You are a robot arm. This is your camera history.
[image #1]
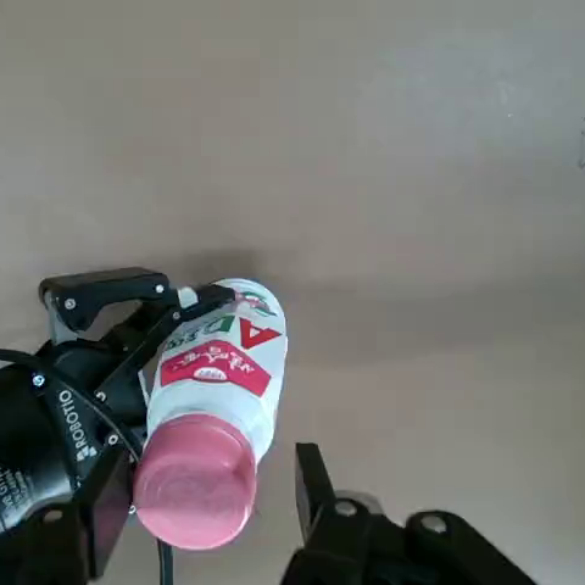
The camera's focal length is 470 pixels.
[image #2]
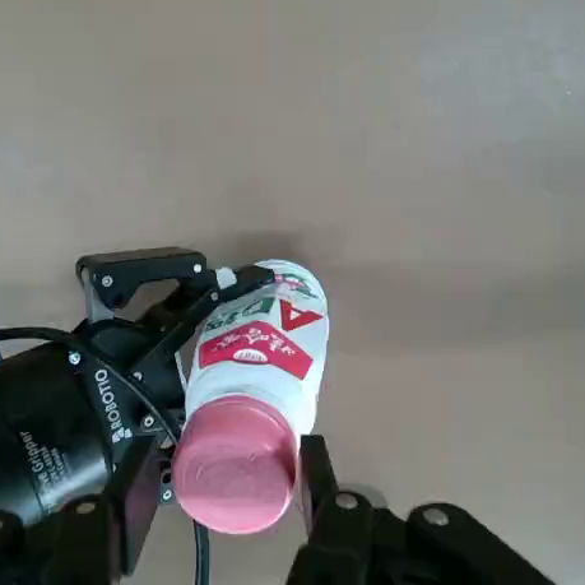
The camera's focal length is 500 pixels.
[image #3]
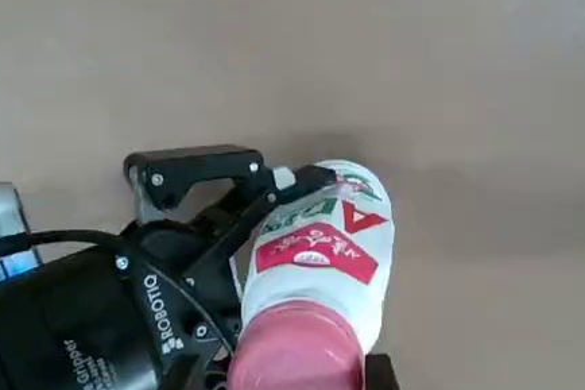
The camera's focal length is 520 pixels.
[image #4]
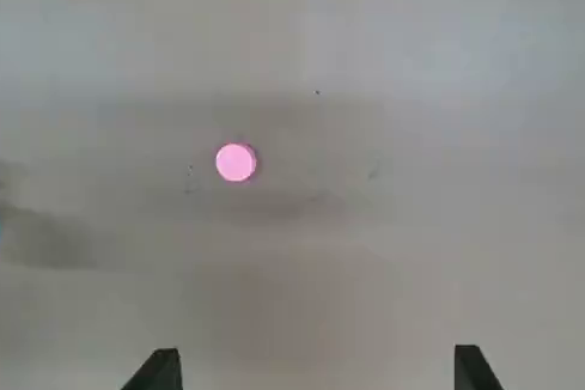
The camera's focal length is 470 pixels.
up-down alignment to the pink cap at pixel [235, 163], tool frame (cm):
up by 4.2
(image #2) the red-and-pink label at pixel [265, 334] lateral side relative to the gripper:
right
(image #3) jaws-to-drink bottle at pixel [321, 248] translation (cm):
right by 1.0, up by 2.9, forward by 4.1
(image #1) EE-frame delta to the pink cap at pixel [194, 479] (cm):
left by 0.7, down by 0.3, back by 0.7
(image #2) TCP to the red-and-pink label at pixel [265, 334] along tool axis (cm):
5.1
